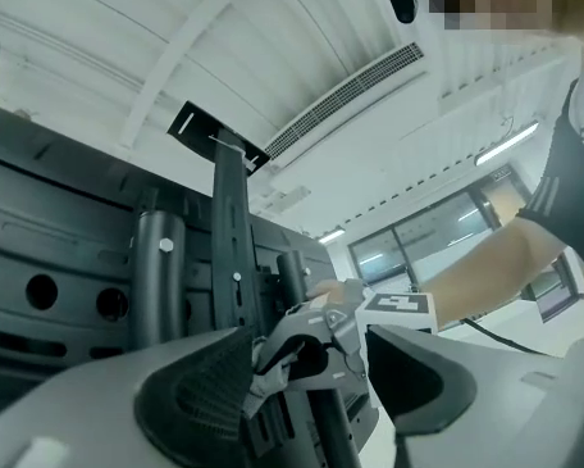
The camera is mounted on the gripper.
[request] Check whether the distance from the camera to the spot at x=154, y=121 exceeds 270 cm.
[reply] no
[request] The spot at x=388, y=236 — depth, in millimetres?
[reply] 3543
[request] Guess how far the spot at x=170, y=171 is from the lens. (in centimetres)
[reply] 170.2
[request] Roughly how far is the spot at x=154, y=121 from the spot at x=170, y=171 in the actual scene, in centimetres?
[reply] 54.0
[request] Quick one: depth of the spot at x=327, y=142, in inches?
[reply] 57.4
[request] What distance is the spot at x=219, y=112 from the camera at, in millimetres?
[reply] 1342
